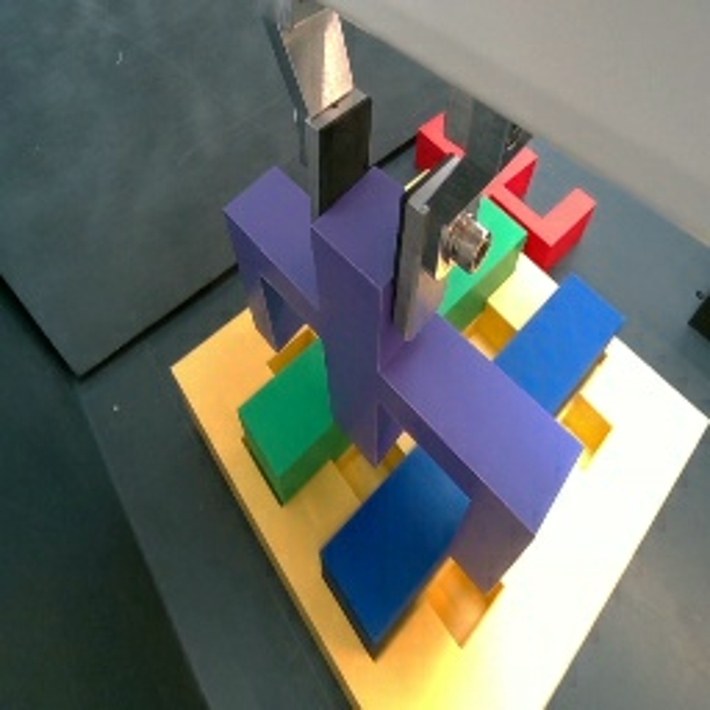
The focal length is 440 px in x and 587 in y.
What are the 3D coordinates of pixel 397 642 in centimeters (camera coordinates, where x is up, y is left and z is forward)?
(-9.8, -2.4, 20.0)

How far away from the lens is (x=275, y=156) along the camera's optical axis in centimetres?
37.6

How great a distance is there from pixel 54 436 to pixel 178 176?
6.69 inches

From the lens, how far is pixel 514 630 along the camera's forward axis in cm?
20.2

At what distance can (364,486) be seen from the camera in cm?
25.9

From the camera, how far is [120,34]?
31.4 centimetres

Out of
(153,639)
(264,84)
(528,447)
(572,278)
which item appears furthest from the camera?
(264,84)

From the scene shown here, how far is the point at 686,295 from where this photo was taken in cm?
36.5

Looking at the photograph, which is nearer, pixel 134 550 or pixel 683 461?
pixel 683 461

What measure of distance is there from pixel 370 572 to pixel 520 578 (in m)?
0.081

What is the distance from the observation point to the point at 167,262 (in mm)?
340

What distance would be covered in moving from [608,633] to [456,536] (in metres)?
0.146

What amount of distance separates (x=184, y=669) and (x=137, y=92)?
0.298 m

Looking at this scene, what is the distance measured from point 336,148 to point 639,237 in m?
0.382

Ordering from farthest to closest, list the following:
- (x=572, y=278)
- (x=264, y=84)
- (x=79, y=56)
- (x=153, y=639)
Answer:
(x=264, y=84), (x=79, y=56), (x=572, y=278), (x=153, y=639)

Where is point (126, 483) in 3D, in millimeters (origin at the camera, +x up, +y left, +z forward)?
(-63, 148, 289)

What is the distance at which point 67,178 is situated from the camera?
0.305m

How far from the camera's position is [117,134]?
12.50 inches

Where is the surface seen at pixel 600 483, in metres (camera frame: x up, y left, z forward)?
(-0.051, -0.138, 0.234)

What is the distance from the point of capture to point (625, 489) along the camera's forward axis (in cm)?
23.2

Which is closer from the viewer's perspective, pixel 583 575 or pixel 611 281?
pixel 583 575

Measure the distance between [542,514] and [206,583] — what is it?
0.672 feet
